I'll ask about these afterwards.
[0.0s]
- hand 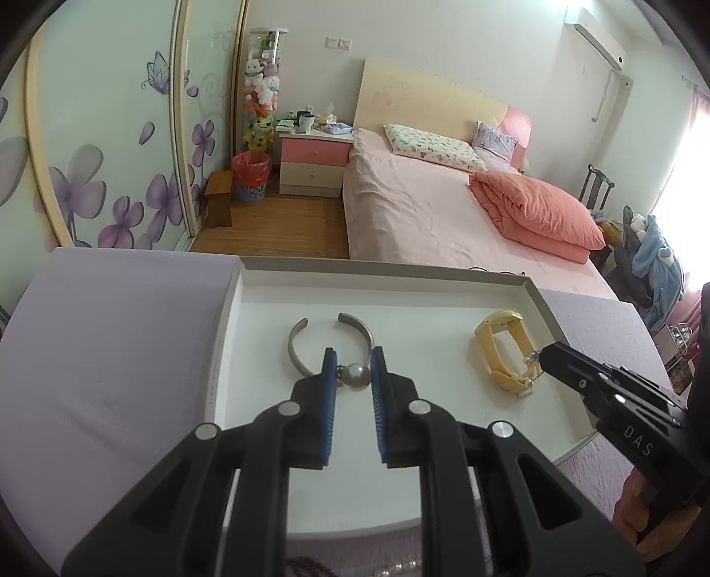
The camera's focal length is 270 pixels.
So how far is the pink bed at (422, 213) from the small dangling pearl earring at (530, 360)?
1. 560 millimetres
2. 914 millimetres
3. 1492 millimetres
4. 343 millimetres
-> 2
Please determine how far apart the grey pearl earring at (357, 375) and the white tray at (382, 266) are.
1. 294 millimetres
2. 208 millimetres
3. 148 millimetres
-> 3
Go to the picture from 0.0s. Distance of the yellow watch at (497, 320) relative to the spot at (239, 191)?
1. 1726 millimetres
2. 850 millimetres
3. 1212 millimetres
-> 1
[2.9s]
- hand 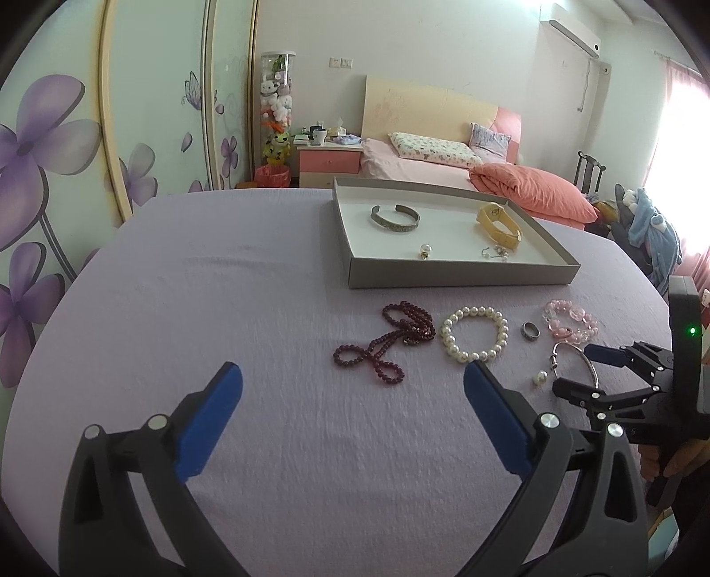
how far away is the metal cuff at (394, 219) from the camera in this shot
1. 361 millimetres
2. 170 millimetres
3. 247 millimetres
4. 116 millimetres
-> 1
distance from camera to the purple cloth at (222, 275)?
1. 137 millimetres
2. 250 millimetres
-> 2
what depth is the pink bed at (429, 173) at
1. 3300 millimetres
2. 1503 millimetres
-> 2
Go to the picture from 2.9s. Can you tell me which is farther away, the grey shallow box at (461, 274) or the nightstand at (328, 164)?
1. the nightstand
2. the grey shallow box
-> 1
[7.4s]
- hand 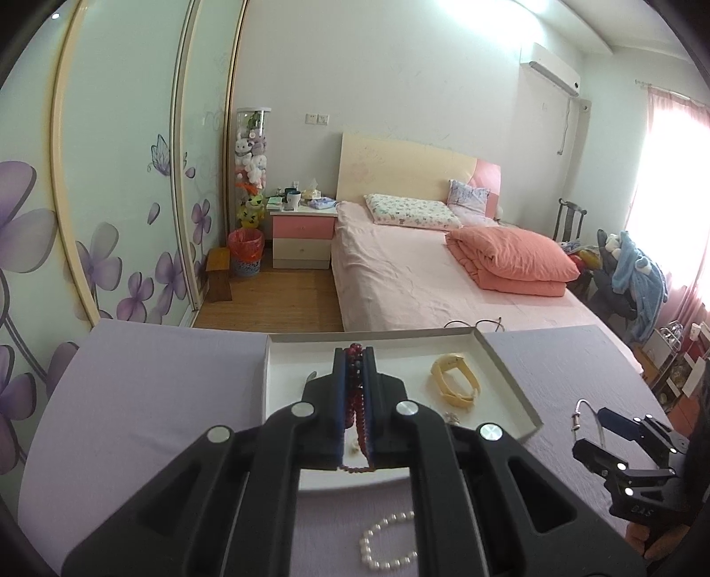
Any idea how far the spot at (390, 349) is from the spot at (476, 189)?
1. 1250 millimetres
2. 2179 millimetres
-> 2
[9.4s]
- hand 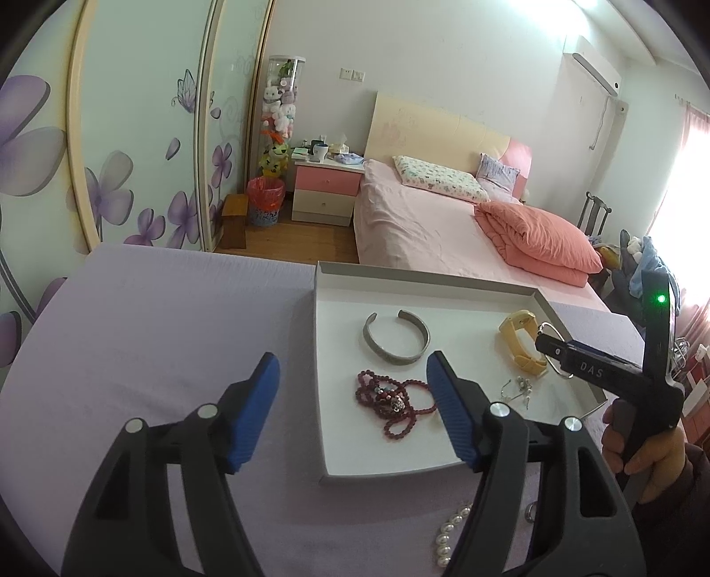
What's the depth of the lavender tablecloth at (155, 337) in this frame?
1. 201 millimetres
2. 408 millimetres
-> 1
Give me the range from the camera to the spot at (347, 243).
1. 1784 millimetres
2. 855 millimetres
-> 1
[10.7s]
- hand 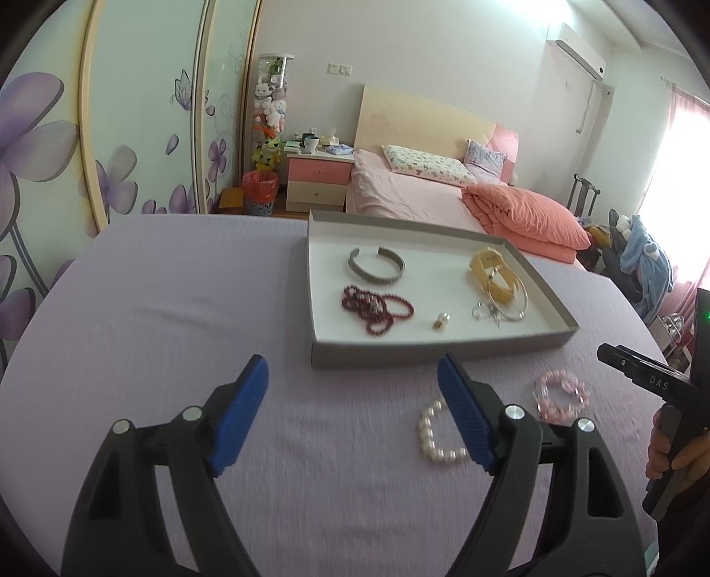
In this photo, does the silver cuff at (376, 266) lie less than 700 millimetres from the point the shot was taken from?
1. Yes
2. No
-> 1
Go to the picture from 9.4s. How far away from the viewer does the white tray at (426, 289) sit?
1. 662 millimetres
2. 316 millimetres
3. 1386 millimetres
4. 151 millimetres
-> 2
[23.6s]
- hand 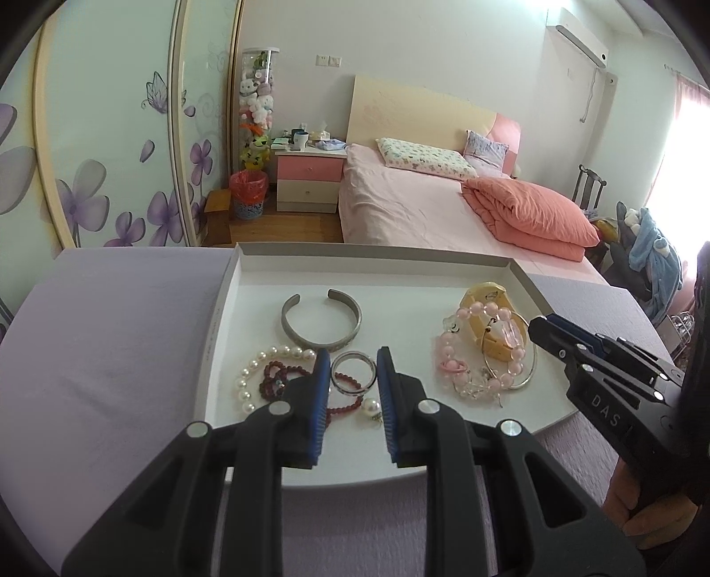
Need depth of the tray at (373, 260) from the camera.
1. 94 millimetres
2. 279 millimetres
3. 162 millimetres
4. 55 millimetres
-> 2
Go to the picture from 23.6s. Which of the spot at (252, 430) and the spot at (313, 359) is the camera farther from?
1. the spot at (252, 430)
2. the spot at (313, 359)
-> 2
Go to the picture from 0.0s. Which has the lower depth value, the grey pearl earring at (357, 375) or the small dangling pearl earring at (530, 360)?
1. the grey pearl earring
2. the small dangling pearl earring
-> 1
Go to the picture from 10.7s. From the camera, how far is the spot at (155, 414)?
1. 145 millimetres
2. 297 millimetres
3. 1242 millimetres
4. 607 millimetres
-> 1
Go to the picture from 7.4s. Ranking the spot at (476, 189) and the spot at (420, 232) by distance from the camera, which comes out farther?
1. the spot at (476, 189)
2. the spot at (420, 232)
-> 1
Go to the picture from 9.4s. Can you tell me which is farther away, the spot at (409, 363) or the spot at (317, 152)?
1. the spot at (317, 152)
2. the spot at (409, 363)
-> 1
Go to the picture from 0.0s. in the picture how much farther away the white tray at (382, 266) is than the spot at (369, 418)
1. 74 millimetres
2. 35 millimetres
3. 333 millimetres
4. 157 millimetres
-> 1
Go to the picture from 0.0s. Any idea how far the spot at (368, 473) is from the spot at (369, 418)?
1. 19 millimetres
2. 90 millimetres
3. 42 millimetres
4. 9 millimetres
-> 3
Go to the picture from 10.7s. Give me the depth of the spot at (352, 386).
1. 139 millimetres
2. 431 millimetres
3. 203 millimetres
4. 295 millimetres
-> 3
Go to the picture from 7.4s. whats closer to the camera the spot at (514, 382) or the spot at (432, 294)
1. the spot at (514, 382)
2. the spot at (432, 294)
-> 1
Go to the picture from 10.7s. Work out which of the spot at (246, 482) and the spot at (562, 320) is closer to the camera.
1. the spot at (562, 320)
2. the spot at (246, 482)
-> 2
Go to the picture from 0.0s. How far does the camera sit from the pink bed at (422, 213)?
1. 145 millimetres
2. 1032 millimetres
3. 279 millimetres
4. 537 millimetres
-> 2
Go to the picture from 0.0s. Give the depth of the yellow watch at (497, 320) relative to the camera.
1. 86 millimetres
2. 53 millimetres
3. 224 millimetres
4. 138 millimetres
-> 3
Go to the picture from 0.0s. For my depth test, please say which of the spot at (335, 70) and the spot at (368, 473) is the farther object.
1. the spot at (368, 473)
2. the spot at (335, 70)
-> 2
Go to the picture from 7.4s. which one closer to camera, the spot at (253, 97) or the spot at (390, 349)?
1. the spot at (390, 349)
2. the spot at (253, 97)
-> 1
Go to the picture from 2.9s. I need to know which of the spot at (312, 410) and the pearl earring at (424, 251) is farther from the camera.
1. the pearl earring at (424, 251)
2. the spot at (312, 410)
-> 1
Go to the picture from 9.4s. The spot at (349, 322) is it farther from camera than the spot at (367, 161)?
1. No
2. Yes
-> 1
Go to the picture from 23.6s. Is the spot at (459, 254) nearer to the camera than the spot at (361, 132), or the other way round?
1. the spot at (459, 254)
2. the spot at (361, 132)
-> 1
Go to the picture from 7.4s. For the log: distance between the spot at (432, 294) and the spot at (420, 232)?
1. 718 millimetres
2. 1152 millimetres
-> 1
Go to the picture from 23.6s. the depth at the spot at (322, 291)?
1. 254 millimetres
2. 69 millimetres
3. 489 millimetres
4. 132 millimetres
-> 1
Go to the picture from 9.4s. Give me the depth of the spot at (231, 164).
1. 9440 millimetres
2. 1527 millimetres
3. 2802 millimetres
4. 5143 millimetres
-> 2
